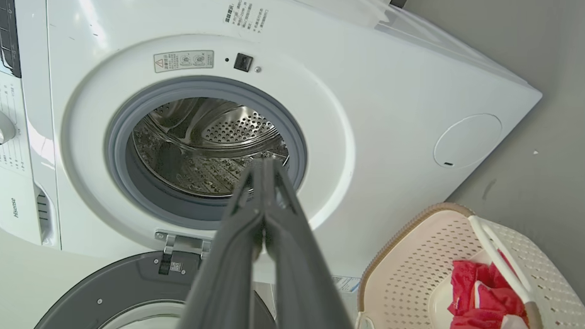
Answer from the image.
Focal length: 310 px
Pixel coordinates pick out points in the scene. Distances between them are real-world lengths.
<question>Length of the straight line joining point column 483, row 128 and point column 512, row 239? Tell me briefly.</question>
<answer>About 7.2 inches apart.</answer>
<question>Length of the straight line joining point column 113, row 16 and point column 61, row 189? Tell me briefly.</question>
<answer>About 12.9 inches apart.</answer>
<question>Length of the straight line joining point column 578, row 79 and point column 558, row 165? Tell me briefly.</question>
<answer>About 5.3 inches apart.</answer>
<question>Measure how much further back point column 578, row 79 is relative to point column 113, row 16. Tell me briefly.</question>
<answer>It's 6.3 inches deeper.</answer>
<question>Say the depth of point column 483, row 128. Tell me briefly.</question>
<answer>Depth: 21.1 inches.</answer>
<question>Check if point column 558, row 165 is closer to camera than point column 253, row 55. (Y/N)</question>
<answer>N</answer>
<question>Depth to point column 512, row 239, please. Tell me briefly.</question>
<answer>Roughly 17.7 inches.</answer>
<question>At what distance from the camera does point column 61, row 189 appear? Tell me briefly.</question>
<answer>Around 19.6 inches.</answer>
